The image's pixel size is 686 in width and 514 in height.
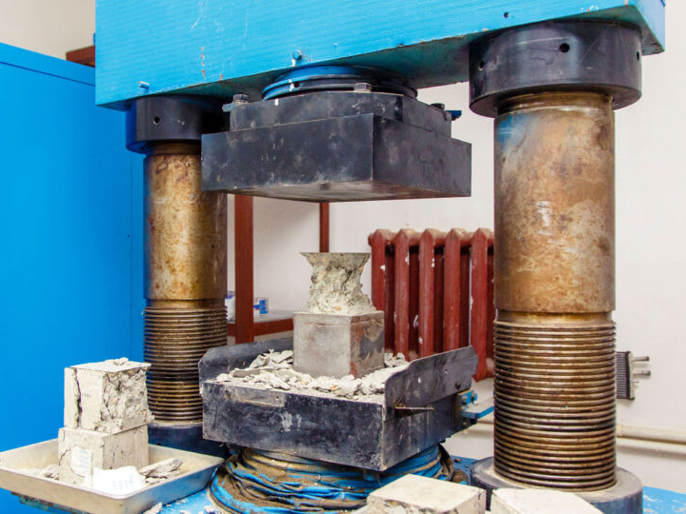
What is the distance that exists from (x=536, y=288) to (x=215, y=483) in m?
0.75

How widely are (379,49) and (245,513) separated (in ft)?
2.97

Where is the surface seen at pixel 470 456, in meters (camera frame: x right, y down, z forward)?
(0.52, 0.83, 2.92)

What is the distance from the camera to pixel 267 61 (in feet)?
4.69

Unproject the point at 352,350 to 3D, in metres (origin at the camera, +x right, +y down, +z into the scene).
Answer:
(0.02, 0.19, 1.37)

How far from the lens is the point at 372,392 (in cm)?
128

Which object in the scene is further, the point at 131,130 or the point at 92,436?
the point at 131,130

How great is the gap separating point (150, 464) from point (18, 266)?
2.23 ft

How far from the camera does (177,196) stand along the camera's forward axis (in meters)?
1.67

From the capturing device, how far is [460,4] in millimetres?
1223

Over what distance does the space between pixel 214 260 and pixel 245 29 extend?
570 mm

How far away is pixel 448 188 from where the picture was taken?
142 cm

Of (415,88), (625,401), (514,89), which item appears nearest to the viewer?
(514,89)

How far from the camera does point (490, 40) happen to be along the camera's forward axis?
1235 mm

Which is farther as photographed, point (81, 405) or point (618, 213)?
point (618, 213)

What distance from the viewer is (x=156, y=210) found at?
168 centimetres

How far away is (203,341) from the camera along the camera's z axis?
66.7 inches

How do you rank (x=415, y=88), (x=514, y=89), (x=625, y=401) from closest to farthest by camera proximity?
1. (x=514, y=89)
2. (x=415, y=88)
3. (x=625, y=401)

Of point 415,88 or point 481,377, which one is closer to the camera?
point 415,88

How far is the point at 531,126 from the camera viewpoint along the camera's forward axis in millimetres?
1209

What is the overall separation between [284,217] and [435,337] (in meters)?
1.02

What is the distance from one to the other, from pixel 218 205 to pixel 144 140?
241mm

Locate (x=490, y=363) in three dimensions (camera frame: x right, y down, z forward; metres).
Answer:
(0.56, 0.40, 2.68)
